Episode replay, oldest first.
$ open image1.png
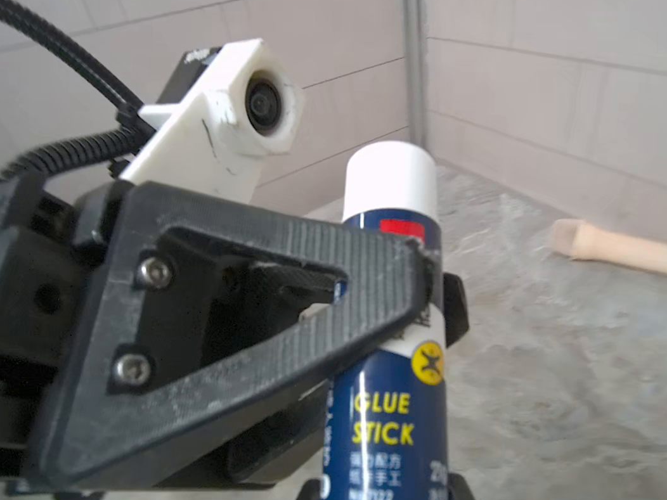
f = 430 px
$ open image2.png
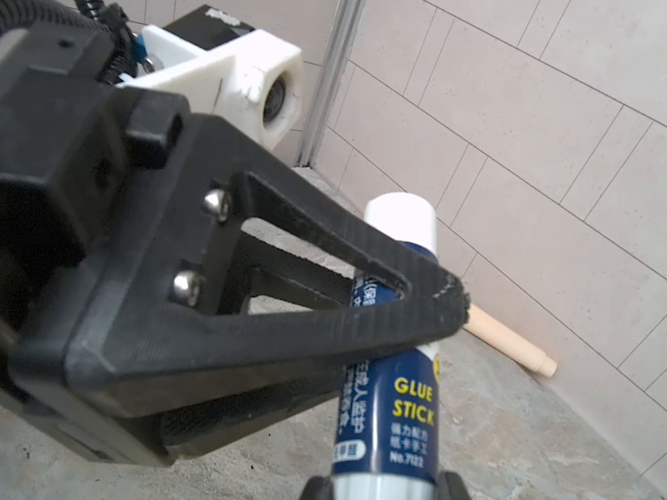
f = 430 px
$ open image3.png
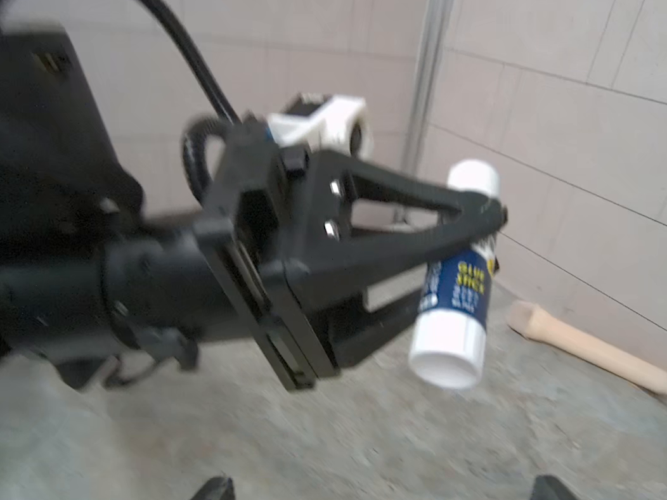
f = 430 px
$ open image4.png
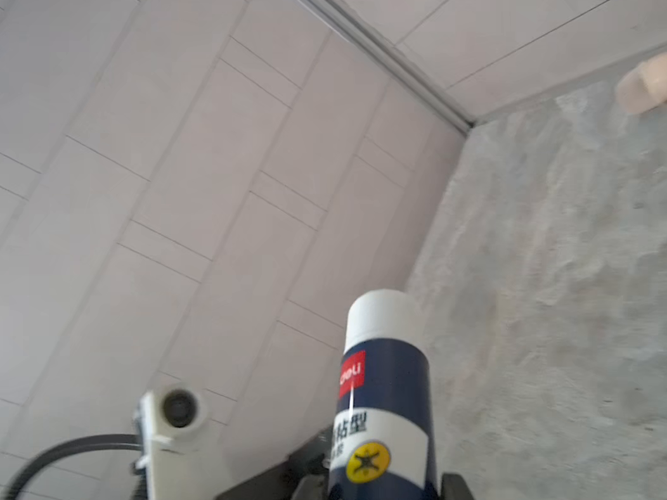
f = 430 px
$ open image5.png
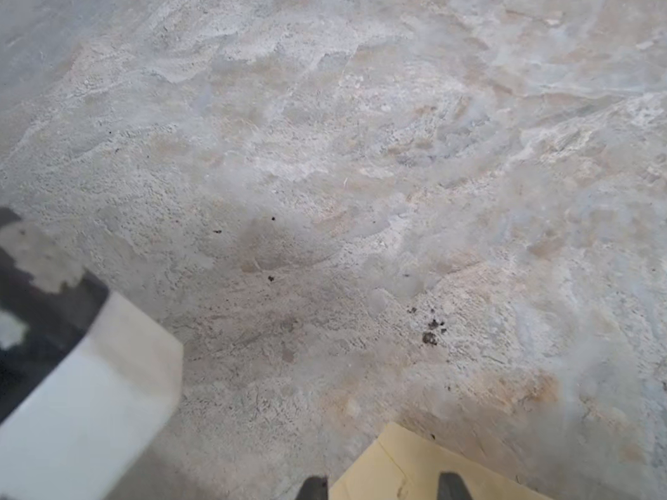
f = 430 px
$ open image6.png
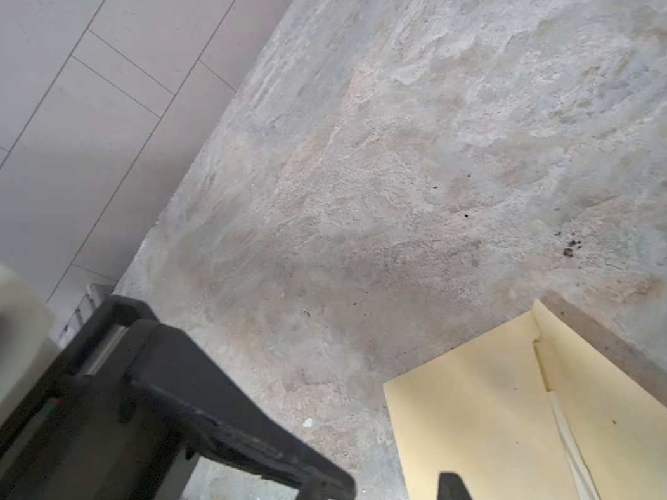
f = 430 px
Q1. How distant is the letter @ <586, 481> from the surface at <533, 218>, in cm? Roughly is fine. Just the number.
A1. 14

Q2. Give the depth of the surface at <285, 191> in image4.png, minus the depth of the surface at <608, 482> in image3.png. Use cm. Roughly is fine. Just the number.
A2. 32

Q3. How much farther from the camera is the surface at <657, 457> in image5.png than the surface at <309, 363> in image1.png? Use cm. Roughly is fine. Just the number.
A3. 6

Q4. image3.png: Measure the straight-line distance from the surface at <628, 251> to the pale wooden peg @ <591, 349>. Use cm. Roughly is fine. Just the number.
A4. 14

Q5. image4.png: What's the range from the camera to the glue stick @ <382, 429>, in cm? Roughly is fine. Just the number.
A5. 9

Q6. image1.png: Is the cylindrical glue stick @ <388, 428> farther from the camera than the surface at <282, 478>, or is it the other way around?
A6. surface at <282, 478>

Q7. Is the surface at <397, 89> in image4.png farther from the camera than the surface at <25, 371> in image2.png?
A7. yes

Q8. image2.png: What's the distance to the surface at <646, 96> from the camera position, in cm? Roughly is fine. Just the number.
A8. 47

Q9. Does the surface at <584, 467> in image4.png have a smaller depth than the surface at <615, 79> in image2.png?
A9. yes

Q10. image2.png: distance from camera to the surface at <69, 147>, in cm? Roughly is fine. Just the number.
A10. 8

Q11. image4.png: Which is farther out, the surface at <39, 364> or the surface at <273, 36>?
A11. surface at <273, 36>

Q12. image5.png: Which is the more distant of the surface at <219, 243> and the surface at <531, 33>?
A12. surface at <531, 33>

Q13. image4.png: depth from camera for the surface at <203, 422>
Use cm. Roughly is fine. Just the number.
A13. 27

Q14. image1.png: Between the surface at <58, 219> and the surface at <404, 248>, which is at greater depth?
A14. surface at <58, 219>

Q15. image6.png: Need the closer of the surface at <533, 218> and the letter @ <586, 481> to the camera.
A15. letter @ <586, 481>

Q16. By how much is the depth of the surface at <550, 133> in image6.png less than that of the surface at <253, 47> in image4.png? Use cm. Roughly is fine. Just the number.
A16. 44

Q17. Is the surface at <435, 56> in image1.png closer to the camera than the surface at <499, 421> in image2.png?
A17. no

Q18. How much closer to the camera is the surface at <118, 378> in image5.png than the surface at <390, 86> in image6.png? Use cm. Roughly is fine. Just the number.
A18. 34

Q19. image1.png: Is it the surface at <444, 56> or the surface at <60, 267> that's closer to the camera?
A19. surface at <60, 267>

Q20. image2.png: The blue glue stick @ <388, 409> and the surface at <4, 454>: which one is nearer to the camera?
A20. blue glue stick @ <388, 409>

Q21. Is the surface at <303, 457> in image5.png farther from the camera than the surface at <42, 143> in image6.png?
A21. no

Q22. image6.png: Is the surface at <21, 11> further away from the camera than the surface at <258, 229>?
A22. yes

